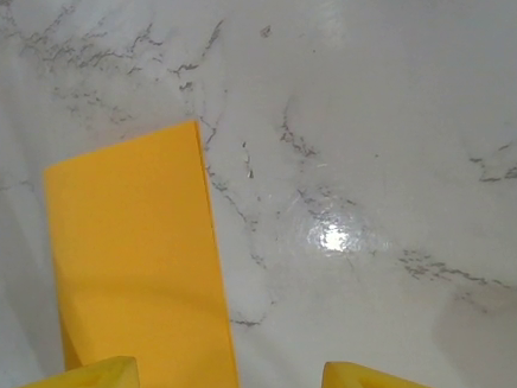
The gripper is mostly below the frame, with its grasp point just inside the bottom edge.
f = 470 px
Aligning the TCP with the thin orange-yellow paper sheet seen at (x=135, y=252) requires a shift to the left.
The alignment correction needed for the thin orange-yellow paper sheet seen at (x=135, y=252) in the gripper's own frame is 4.1 cm left and 2.9 cm down.
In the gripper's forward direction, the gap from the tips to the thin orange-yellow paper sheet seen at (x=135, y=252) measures 10.0 cm.
